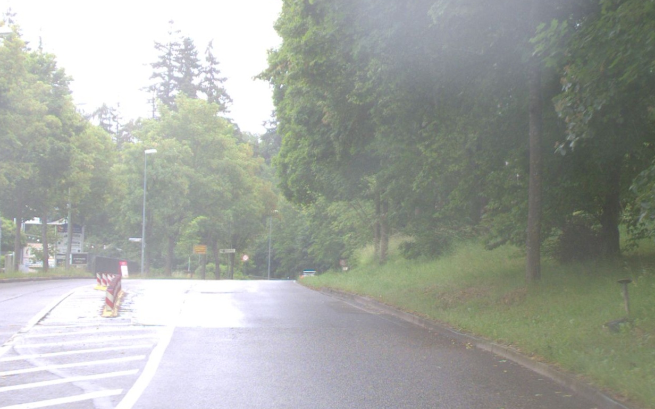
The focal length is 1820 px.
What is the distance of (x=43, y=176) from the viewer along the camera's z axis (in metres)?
73.6

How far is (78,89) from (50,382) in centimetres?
6027

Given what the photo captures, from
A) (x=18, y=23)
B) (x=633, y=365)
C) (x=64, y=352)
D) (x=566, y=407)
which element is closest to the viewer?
(x=566, y=407)

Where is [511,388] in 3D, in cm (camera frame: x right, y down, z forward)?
(162, 161, 1602)

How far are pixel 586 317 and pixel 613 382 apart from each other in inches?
236

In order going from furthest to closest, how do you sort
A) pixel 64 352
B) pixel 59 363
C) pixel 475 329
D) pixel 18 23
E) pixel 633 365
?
pixel 18 23 > pixel 475 329 > pixel 64 352 > pixel 59 363 > pixel 633 365

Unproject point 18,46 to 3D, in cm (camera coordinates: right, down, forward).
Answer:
(-1096, -558, 6512)

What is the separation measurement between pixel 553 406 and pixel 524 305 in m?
11.7

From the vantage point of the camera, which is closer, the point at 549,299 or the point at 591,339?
the point at 591,339

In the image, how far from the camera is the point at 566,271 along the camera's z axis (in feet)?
104

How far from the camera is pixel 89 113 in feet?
249

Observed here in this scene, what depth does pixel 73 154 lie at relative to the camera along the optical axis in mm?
74889

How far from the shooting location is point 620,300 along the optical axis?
23.6 meters

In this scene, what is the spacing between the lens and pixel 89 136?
250 ft

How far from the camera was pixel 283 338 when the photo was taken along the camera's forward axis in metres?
22.5

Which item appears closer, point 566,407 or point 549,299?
point 566,407

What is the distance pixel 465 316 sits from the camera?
84.9ft

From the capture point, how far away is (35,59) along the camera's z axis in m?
65.7

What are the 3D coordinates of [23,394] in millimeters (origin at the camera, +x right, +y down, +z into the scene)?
(-2464, 1536, 14806)

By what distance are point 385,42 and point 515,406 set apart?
1385cm

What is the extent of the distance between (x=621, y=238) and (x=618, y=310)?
43.5 ft

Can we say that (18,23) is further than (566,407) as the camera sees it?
Yes

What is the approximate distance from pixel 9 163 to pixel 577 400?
5319cm
